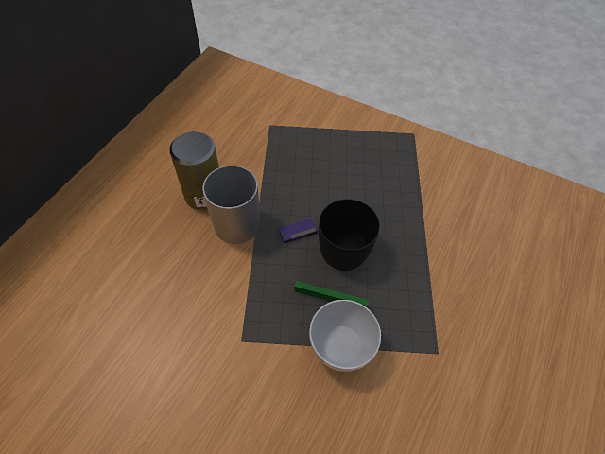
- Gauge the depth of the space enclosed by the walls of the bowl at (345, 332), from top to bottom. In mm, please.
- ~46mm
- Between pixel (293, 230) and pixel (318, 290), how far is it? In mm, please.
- ~116mm
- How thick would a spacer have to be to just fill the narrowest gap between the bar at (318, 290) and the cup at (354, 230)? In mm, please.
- ~41mm
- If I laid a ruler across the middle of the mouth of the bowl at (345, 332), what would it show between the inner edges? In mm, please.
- ~90mm
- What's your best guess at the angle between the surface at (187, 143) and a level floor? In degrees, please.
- ~0 degrees
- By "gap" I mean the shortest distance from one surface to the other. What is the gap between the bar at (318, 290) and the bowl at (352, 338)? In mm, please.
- ~19mm
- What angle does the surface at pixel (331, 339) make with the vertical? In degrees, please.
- ~90 degrees
